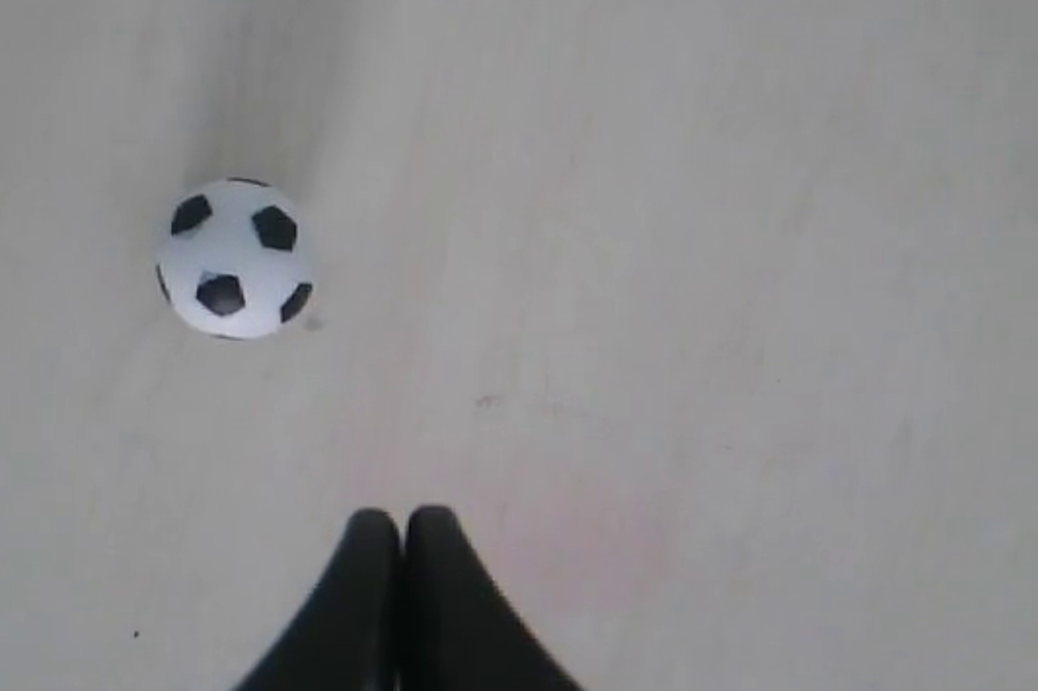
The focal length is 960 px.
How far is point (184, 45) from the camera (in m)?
0.220
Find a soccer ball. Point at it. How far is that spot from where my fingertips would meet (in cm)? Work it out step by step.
Where the fingertips would meet: at (407, 579), depth: about 12.0 cm
Soccer ball: at (234, 265), depth: about 19.3 cm
Forward = object depth - fingertip depth = 19.3 - 12.0 = 7.3 cm
Right of the fingertips: about -3.5 cm
Down from the fingertips: about -4.4 cm
Total distance = sqrt(forward^2 + right^2 + down^2) = sqrt(7.3^2 + (-3.5)^2 + (-4.4)^2) = 9.2 cm
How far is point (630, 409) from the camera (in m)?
0.263
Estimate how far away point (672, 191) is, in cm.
25.8
